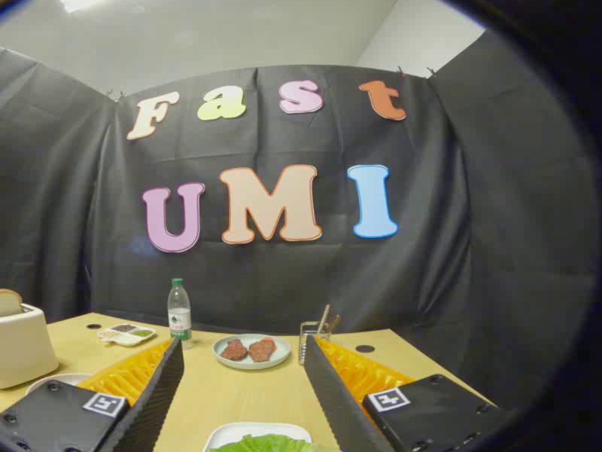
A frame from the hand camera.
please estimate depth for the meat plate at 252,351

0.591 meters

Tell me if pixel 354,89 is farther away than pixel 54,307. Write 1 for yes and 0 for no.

1

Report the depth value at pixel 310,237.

0.961 meters

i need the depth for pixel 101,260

0.880 meters

